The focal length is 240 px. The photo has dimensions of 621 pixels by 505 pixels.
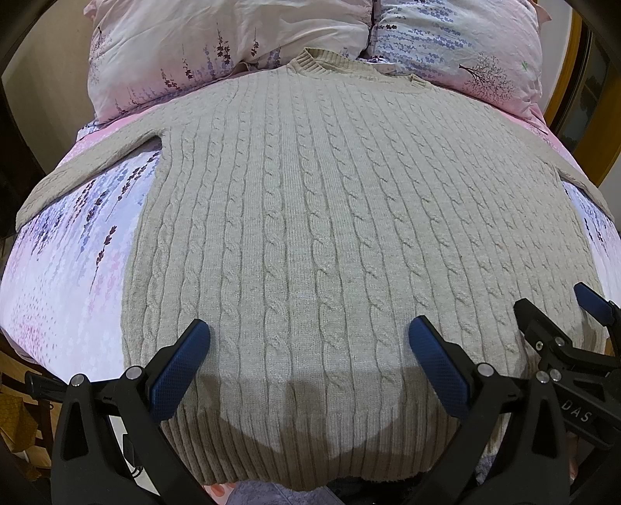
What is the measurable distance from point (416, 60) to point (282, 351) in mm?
434

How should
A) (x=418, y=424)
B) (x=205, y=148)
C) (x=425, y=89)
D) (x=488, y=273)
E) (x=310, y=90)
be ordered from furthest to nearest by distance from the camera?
(x=425, y=89), (x=310, y=90), (x=205, y=148), (x=488, y=273), (x=418, y=424)

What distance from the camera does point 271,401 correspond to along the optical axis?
0.297 feet

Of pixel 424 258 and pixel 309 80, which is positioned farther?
pixel 309 80

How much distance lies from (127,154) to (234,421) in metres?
0.287

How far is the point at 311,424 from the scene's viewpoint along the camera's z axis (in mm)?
85

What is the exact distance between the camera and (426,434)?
78 millimetres

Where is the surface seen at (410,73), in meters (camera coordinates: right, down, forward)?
(0.169, -0.297, 0.286)

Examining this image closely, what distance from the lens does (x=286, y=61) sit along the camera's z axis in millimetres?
277

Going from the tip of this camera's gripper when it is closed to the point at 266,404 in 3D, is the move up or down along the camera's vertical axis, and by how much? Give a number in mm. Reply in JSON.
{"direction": "down", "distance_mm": 32}

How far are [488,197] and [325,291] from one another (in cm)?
15.8

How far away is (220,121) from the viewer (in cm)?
20.9

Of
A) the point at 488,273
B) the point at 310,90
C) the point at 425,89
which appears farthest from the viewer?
the point at 425,89

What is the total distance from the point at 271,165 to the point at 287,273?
0.085 metres

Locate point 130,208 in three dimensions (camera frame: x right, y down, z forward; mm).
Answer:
(-148, -37, 157)

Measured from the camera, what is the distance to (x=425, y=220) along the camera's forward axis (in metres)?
0.137

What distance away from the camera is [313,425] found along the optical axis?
0.085m

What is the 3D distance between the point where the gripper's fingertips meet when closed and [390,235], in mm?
65

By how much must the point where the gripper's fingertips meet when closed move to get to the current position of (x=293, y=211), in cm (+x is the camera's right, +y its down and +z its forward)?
(-0.9, -5.9, 0.9)

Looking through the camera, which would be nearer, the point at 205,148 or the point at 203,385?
the point at 203,385

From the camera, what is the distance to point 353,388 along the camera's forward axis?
9.3cm

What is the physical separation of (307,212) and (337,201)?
2.0 cm

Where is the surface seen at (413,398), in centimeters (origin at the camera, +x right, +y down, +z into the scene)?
(4.9, 6.7, 8.8)

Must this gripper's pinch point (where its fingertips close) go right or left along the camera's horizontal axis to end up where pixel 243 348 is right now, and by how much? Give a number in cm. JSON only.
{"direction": "left", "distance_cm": 3.0}

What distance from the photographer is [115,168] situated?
0.194 m

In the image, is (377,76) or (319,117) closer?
(319,117)

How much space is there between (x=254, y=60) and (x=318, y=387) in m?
0.413
